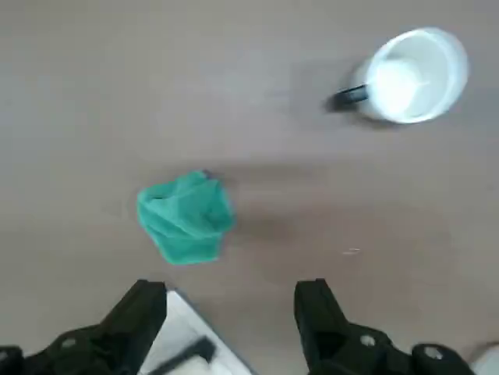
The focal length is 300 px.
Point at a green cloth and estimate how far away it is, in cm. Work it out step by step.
Pixel: (185, 215)
Opposite edges: (149, 235), (230, 206)
Size in the image = sqrt((230 - 149)^2 + (235 - 206)^2) = 86 px
Actual size: about 12.5 cm
Distance = focal length * actual size / size in the image = 300 * 12.5 / 86 = 43.6 cm
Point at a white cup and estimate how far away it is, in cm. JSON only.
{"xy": [413, 80], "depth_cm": 38.3}
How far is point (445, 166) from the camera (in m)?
0.43
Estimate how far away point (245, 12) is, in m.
0.39
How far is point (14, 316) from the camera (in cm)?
50.4
